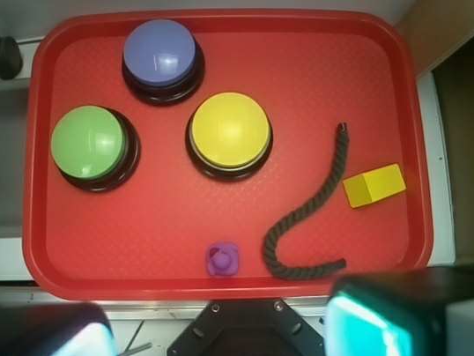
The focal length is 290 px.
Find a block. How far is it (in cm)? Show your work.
Location: (374, 186)
Edge pixels: (347, 195), (403, 176)
Apparent size = √((403 − 347)² + (195 − 176)²) = 59 px
Actual size ≈ 6.5 cm
Depth = focal length × actual size / apparent size = 290 × 6.5 / 59 = 31.9 cm
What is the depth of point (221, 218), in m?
0.307
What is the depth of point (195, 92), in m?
0.309
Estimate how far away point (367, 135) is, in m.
0.318
